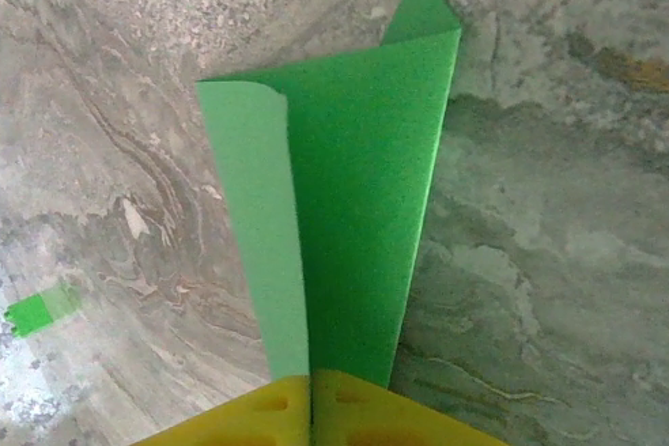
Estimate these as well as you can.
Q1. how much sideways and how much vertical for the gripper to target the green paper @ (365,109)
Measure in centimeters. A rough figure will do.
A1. 1 centimetre to the right, then 5 centimetres up

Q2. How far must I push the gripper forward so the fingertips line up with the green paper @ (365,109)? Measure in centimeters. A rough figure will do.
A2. about 2 centimetres

